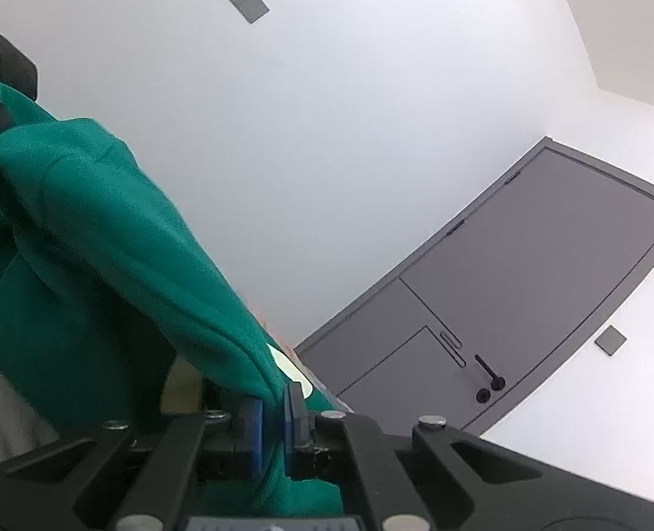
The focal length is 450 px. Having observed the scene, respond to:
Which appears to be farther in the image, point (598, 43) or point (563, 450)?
point (598, 43)

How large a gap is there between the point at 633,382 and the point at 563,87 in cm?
160.6

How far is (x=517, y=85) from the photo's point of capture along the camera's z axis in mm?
1973

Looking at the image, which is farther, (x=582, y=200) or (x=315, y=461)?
(x=582, y=200)

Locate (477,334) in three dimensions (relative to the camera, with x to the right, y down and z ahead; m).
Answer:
(0.592, 0.260, 1.686)

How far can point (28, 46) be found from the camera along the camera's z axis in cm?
122.1

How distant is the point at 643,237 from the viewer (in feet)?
4.90

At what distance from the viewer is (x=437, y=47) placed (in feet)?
5.79

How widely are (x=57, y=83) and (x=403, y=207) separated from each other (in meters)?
1.55

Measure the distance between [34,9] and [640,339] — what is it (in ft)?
7.86

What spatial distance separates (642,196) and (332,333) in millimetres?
1581

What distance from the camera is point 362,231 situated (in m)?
2.04

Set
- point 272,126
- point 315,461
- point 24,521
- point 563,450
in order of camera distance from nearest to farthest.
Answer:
point 24,521 < point 315,461 < point 563,450 < point 272,126

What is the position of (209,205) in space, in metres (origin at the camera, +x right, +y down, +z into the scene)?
(-0.462, -0.243, 1.746)

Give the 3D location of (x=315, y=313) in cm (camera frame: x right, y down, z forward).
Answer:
(-5.5, 22.6, 215.1)

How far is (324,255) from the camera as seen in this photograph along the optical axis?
2.03m

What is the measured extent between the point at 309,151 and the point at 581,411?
55.00 inches

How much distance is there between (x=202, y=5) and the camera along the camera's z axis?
4.593 ft

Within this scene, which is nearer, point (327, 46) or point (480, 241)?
point (327, 46)

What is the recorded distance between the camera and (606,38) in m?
1.89

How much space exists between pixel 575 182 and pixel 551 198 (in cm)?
15.6

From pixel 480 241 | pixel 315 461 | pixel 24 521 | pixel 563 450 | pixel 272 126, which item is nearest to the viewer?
pixel 24 521

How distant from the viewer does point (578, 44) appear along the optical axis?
198.4cm
